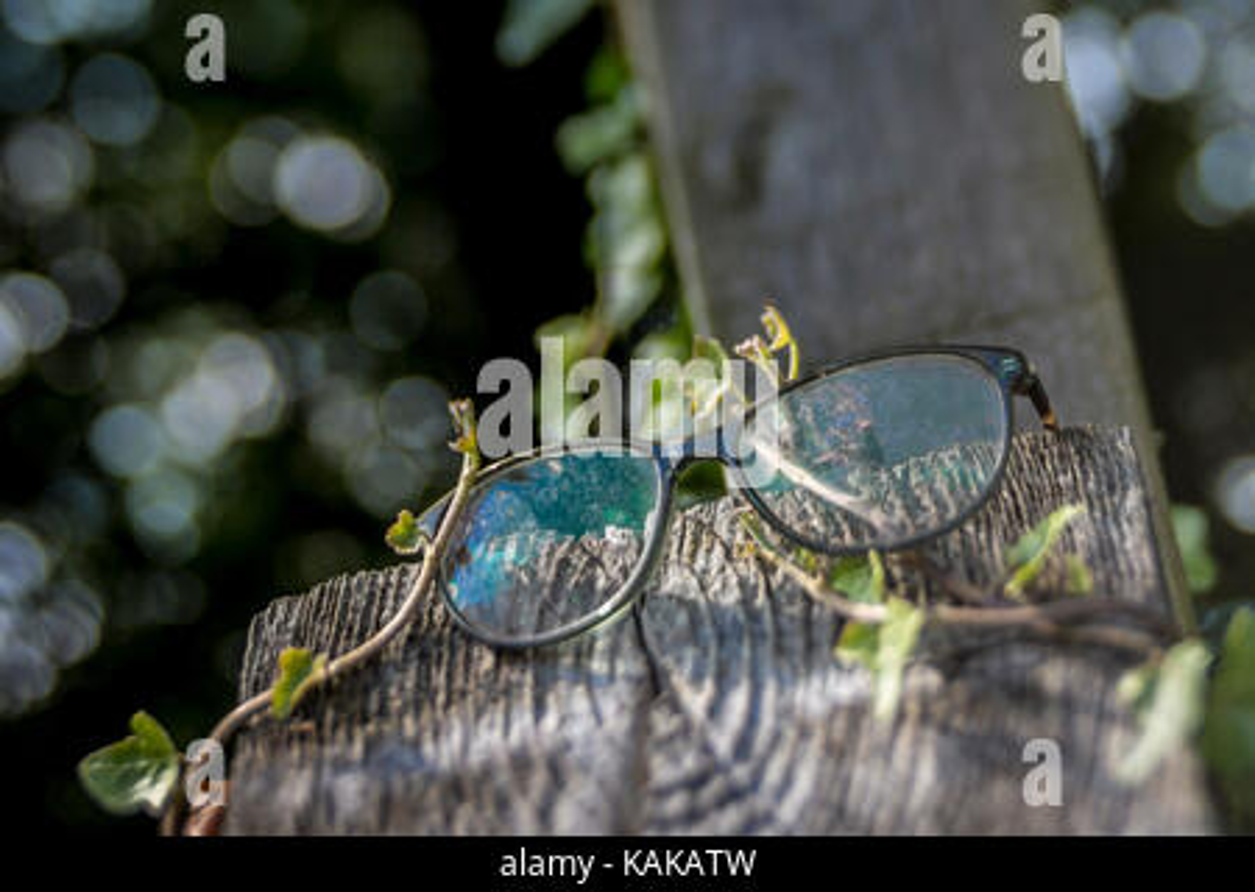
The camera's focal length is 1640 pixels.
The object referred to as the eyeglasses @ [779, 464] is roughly 13.8 centimeters long.
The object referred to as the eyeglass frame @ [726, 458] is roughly 13.9 centimeters long.
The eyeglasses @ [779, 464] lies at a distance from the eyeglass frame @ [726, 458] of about 1.2 centimeters.
